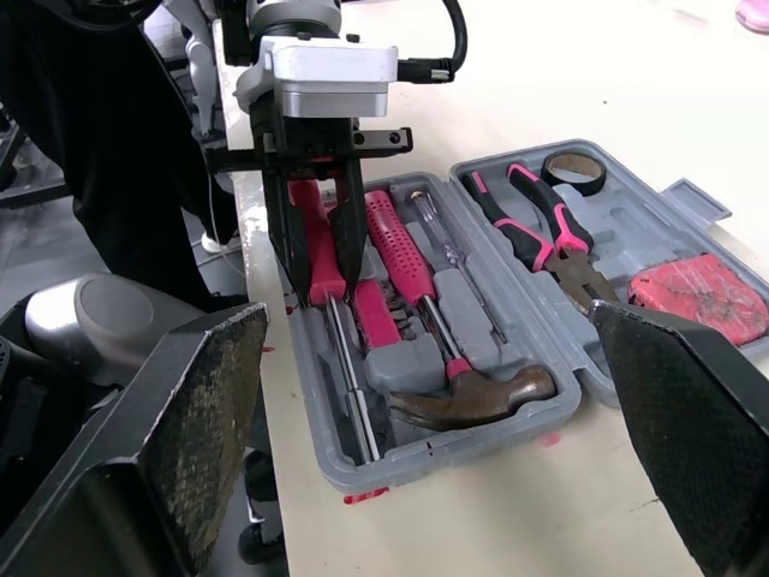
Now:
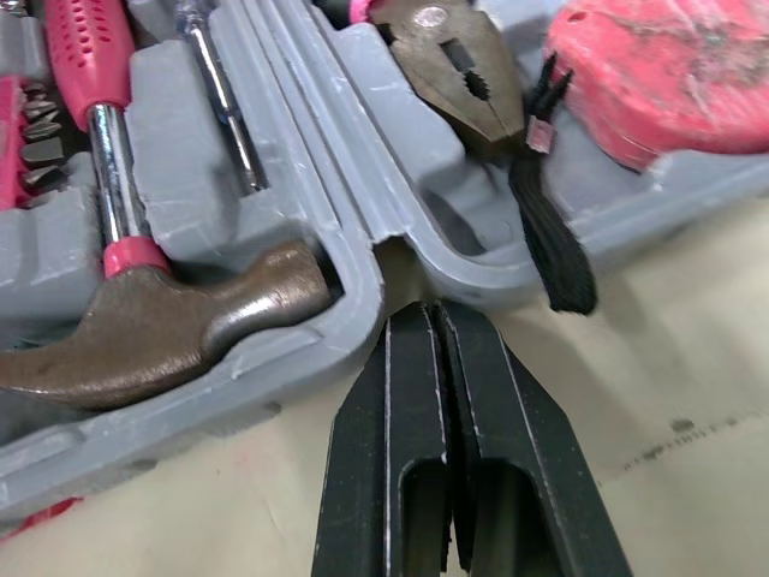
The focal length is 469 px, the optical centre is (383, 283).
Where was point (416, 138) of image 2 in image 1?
[580, 328]
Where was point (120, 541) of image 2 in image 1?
[459, 492]
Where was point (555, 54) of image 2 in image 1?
[635, 295]
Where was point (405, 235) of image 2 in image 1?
[584, 368]
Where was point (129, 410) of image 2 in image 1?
[488, 425]
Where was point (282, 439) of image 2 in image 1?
[528, 454]
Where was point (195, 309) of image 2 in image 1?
[500, 390]
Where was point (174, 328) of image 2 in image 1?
[493, 397]
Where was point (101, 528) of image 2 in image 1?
[449, 486]
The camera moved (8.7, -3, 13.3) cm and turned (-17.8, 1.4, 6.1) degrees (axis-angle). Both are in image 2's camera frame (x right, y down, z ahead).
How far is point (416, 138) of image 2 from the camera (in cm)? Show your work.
In image 1: (580, 328)
Lens distortion: small
Corrected for the turn = (580, 328) rotated by (17.8, -1.4, -6.1) degrees = (567, 160)
Disparity in x = 567 - 416 = 151 px
Pixels from centre = 567 - 383 = 184 px
Depth = (focal length * move right - pixels from centre * move ahead) / disparity = (469 * 8.7 - 184 * 13.3) / 151 = (4080.3 - 2447.2) / 151 = 1633.1 / 151 = 10.8 cm
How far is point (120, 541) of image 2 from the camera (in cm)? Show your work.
In image 1: (459, 492)
Lens distortion: small
Corrected for the turn = (459, 492) rotated by (17.8, -1.4, -6.1) degrees = (454, 326)
Disparity in x = 454 - 120 = 334 px
Pixels from centre = 454 - 383 = 71 px
Depth = (focal length * move right - pixels from centre * move ahead) / disparity = (469 * 8.7 - 71 * 13.3) / 334 = (4080.3 - 944.3) / 334 = 3136 / 334 = 9.4 cm
